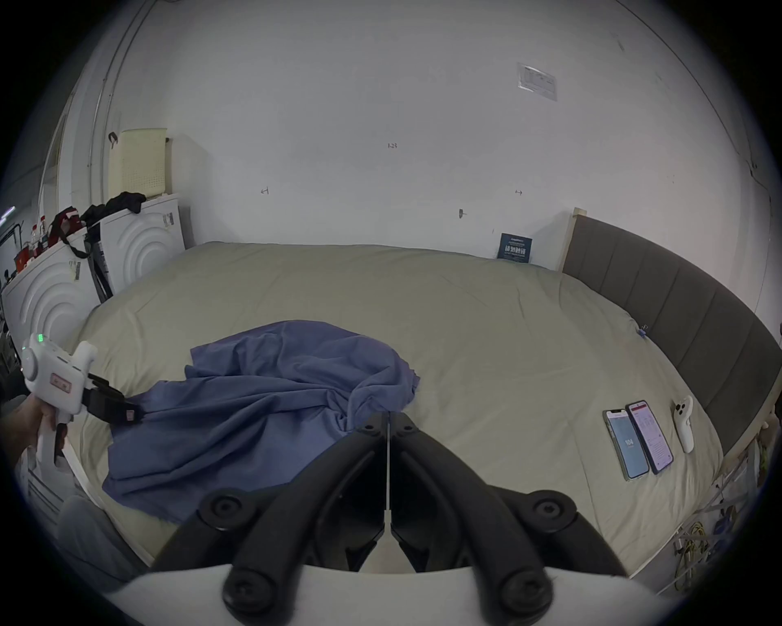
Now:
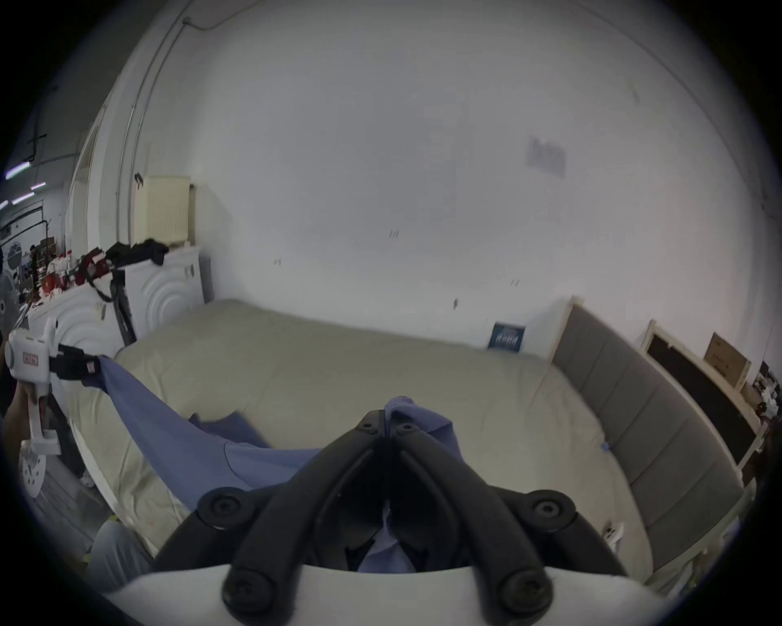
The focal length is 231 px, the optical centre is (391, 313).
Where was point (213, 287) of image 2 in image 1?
[194, 236]
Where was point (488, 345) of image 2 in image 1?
[497, 255]
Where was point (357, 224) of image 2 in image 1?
[351, 139]
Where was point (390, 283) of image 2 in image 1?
[389, 196]
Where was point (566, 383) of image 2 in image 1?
[583, 287]
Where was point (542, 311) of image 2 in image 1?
[546, 223]
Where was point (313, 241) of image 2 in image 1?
[303, 162]
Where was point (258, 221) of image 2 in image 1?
[241, 154]
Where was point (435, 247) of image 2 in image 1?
[434, 157]
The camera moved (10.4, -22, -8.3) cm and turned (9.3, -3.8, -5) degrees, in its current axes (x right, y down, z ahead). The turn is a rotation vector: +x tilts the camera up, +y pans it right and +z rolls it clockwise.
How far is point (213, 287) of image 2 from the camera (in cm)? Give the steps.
In image 1: (194, 236)
Lens distortion: too large to triangulate
Depth ≈ 133.1 cm
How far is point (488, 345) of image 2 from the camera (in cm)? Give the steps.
In image 1: (497, 255)
Lens distortion: too large to triangulate
Depth ≈ 114.0 cm
